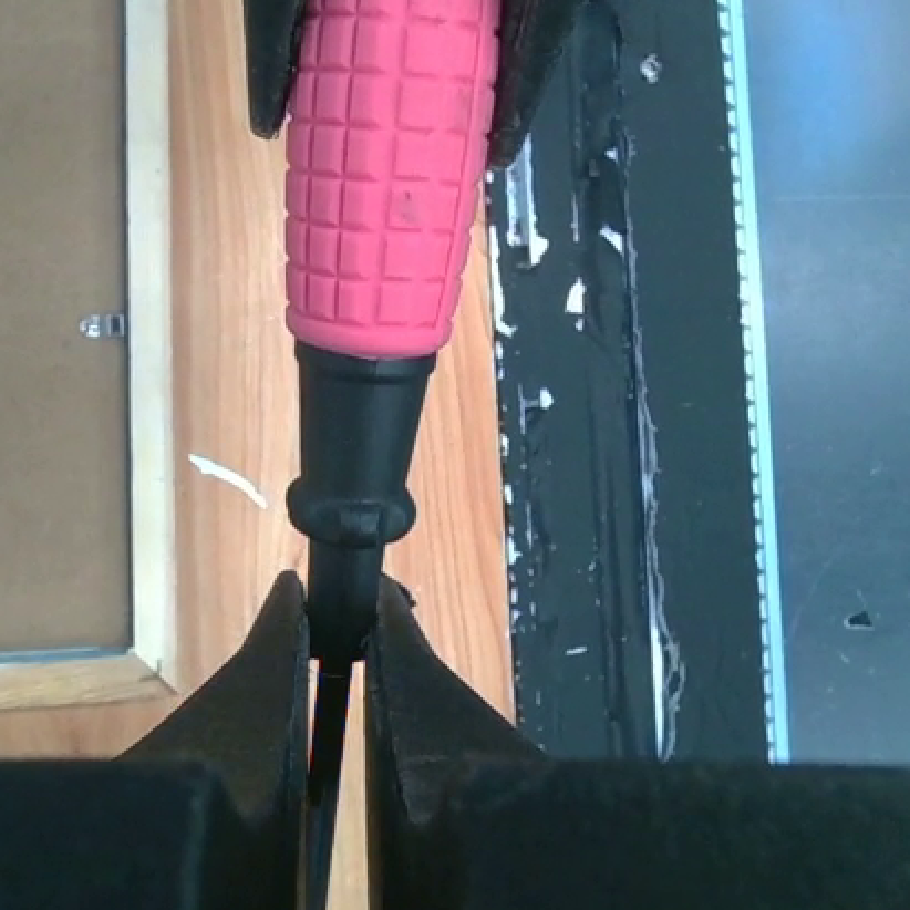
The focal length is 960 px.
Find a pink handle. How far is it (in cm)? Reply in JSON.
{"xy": [393, 85], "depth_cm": 9.3}
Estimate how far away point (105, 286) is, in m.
0.337
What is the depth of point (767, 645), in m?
0.417
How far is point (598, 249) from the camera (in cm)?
40.0
